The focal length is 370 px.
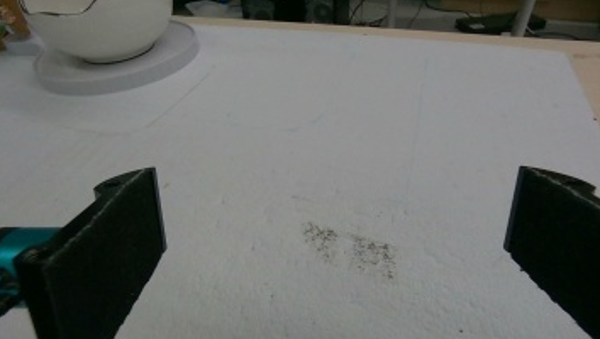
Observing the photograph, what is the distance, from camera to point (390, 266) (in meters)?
0.19

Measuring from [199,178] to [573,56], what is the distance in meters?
0.40

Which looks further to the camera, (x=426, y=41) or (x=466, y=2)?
(x=466, y=2)

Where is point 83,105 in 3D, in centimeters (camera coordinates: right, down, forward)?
(-19.4, -5.7, 32.5)

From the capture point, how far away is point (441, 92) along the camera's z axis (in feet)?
1.02

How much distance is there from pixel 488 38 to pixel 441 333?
360mm

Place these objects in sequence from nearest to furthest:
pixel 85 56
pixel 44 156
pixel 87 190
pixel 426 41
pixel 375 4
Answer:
pixel 87 190, pixel 44 156, pixel 85 56, pixel 426 41, pixel 375 4

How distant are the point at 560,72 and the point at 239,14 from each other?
2.41 m

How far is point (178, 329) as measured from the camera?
0.17 m

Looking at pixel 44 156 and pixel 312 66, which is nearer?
pixel 44 156

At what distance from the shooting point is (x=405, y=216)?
0.693 ft

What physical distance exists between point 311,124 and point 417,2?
2.39m

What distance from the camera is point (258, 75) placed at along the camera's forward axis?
1.156ft

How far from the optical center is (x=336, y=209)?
0.22 m

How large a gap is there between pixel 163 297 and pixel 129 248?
117 mm

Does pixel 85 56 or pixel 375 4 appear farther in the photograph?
pixel 375 4

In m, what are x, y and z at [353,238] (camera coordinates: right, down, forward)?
(0.029, 0.037, 0.201)

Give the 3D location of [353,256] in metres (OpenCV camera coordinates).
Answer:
(0.028, 0.045, 0.191)

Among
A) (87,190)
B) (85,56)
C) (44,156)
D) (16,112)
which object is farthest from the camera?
(85,56)

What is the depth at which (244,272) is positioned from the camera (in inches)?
7.38

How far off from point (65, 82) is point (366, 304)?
1.100 ft

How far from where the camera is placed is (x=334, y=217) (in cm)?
21.2

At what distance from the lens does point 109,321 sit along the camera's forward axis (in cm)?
6.9
